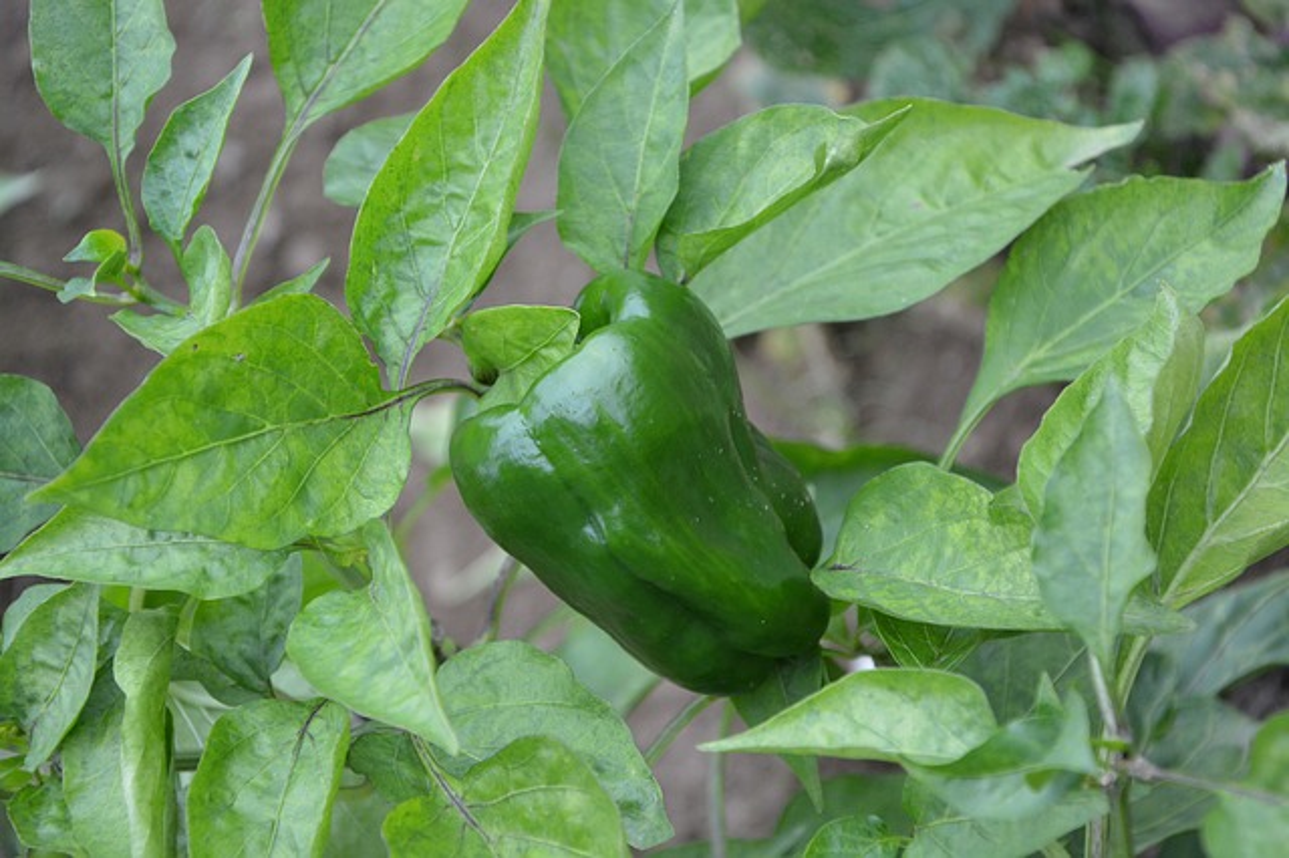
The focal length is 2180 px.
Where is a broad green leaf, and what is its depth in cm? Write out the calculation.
Position in the image: (903, 216)
Opposite edges: (713, 309), (1136, 127)
Size in the image = sqrt((1136 - 713)^2 + (309 - 127)^2) = 460 px
Actual size ≈ 10.5 cm
Distance = focal length * actual size / size in the image = 2180 * 10.5 / 460 = 49.8 cm
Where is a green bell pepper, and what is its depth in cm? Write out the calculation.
Position in the image: (653, 494)
Opposite edges: (577, 305), (766, 675)
Size in the image = sqrt((766 - 577)^2 + (675 - 305)^2) = 415 px
Actual size ≈ 8.3 cm
Distance = focal length * actual size / size in the image = 2180 * 8.3 / 415 = 43.6 cm
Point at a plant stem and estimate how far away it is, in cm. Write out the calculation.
Position in the image: (262, 210)
Opposite edges: (228, 311), (297, 121)
Size in the image = sqrt((297 - 228)^2 + (311 - 121)^2) = 202 px
Actual size ≈ 4.3 cm
Distance = focal length * actual size / size in the image = 2180 * 4.3 / 202 = 46.4 cm
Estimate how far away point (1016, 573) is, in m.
0.408
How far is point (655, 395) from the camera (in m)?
0.422
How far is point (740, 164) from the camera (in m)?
0.460
